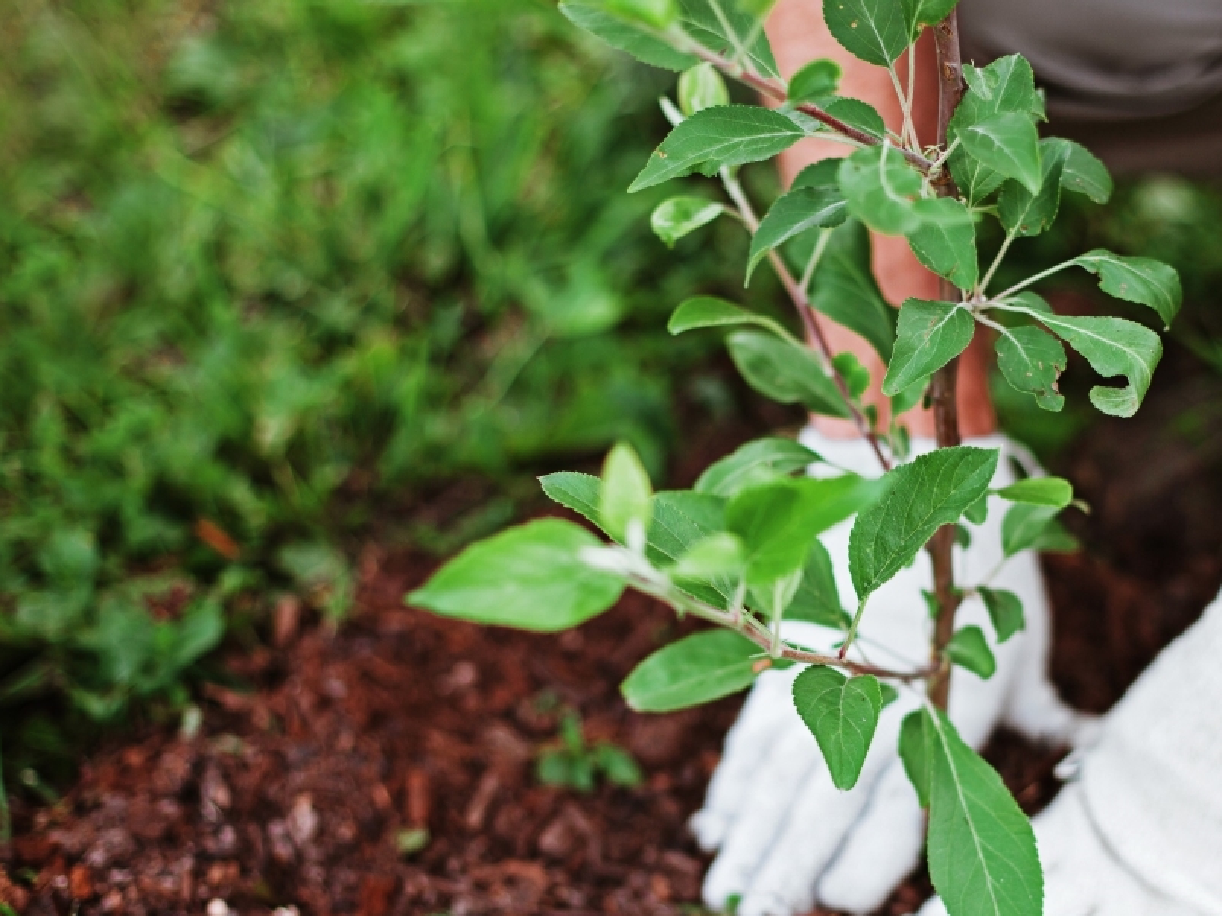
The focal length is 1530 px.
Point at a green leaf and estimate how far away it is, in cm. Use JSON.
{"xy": [976, 843], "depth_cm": 50.8}
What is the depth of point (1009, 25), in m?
0.765
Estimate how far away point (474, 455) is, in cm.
85.3
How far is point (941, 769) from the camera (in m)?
0.525
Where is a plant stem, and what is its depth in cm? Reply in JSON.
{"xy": [944, 393], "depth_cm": 53.0}
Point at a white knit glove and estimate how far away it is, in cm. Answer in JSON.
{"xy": [1166, 851], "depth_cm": 63.9}
